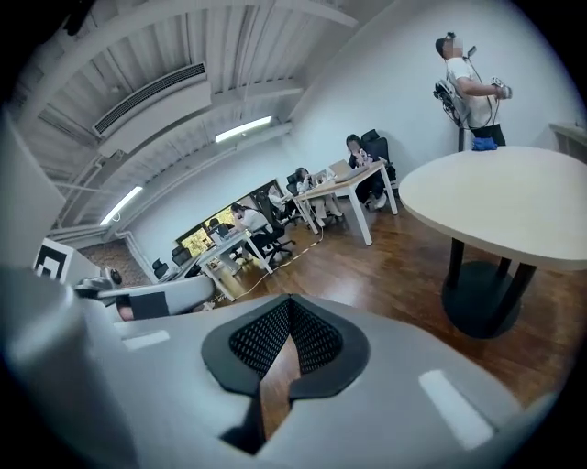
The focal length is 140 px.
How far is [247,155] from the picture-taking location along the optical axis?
10.543 ft

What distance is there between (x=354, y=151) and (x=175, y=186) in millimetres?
3407

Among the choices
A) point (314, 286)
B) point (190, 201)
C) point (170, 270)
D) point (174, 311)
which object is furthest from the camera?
point (190, 201)

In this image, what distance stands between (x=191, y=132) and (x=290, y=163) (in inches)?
99.12

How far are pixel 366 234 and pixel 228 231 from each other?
2.048 m

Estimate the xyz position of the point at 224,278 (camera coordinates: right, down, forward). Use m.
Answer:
(-1.404, 0.981, 2.544)

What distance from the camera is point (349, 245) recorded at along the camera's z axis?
151.1 centimetres

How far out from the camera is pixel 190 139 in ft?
6.655

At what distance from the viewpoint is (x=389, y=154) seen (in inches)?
65.12

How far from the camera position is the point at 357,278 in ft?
3.502

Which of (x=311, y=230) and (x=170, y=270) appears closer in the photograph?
(x=170, y=270)

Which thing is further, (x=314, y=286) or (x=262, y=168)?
(x=262, y=168)

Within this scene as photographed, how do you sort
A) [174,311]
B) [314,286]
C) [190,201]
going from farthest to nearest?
[190,201] → [314,286] → [174,311]

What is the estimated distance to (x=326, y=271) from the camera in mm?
1344

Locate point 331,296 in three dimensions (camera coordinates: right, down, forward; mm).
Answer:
(309, 547, 1048)

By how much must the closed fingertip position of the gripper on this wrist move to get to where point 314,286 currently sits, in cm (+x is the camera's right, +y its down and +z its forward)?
(20.0, 48.5, 114.1)

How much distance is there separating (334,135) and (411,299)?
266.8 centimetres

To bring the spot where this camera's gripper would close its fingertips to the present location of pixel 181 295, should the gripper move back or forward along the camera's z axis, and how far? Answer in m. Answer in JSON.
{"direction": "back", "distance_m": 0.024}

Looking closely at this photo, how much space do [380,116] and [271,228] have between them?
7.302 ft

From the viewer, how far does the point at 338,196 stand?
124.63 inches

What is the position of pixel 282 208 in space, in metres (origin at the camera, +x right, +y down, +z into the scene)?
(-0.273, -0.494, 3.178)

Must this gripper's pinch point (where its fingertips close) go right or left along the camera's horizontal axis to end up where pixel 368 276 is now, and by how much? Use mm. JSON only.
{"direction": "right", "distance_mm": 616}

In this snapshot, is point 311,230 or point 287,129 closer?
point 311,230

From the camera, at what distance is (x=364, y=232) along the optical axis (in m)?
1.265

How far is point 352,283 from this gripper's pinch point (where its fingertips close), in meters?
1.132

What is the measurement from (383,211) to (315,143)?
2.043m

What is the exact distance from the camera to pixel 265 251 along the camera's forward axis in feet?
7.466
